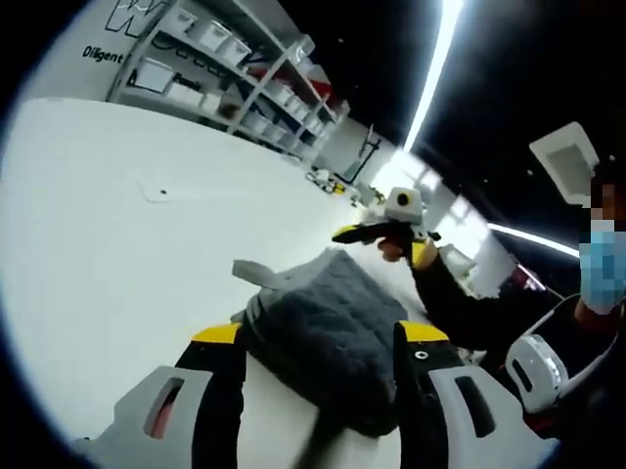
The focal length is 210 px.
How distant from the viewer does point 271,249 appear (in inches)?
11.55

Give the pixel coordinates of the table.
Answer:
(108, 244)

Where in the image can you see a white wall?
(68, 63)

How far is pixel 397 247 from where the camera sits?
0.377m

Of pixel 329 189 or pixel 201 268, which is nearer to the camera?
pixel 201 268

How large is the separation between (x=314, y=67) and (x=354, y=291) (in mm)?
4510

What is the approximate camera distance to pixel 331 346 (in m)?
0.125

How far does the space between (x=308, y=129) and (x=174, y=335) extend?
4034mm

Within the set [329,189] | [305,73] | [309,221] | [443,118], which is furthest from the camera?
[443,118]

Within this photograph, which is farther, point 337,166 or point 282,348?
point 337,166

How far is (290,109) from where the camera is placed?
2.764 meters

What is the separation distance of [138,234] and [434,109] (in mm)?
4094

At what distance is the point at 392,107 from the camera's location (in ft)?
12.048

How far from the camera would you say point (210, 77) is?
5.878ft

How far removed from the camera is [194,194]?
10.79 inches

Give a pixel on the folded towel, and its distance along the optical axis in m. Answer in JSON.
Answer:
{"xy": [329, 337], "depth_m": 0.129}

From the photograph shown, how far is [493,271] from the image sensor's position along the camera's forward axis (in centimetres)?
460.9

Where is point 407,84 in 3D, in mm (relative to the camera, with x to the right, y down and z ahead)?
(1532, -2525, 2571)

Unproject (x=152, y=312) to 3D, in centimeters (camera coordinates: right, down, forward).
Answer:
(-11.9, 5.6, 10.7)

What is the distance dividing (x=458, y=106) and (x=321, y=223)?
3352 millimetres
